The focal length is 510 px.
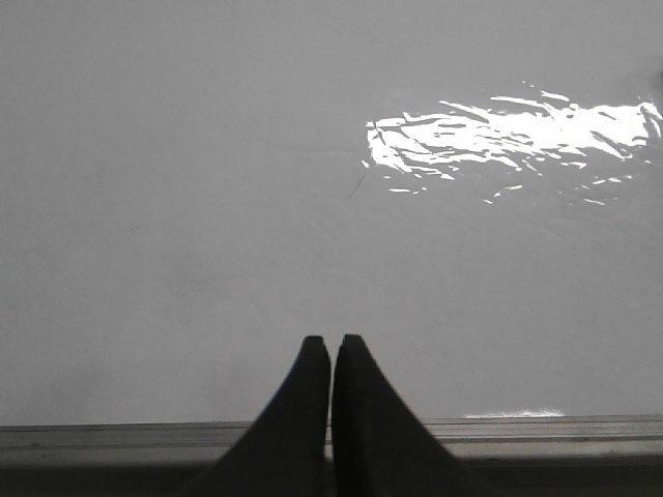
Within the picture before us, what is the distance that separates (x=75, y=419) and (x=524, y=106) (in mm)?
293

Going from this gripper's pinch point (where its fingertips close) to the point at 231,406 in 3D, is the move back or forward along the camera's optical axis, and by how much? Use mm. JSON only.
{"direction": "forward", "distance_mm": 132}

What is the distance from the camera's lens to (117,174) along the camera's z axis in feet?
0.958

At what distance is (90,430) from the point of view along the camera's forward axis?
0.807ft

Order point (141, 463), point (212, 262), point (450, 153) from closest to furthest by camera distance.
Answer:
point (141, 463), point (212, 262), point (450, 153)

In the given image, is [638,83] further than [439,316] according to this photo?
Yes

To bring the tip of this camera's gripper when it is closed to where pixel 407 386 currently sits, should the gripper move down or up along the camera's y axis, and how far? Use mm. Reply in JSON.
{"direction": "down", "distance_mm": 45}

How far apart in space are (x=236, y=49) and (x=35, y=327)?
19.5 cm

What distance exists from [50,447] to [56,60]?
0.225 metres

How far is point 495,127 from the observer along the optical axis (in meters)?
0.299

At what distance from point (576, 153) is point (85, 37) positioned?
306 mm

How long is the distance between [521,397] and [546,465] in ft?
0.100

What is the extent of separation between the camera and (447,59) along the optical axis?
12.44 inches

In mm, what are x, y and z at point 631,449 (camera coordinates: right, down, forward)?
(138, 103, 238)

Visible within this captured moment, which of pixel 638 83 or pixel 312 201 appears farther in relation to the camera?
pixel 638 83

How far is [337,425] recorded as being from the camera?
96 millimetres

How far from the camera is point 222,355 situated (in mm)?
257

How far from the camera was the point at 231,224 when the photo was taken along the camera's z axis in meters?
0.281

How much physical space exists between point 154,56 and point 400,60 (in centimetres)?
15.3

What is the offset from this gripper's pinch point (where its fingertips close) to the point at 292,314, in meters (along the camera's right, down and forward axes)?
(-0.020, 0.012, 0.147)

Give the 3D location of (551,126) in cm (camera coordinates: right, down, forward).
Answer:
(12.7, -5.9, 29.9)

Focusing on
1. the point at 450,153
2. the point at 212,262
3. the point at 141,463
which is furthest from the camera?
the point at 450,153

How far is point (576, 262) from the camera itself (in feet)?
0.887

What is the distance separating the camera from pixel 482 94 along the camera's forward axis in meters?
0.307

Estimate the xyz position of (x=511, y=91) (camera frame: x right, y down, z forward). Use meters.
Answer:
(0.107, -0.081, 0.307)

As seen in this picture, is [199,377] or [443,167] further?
[443,167]

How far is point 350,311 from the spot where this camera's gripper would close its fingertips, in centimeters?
14.8
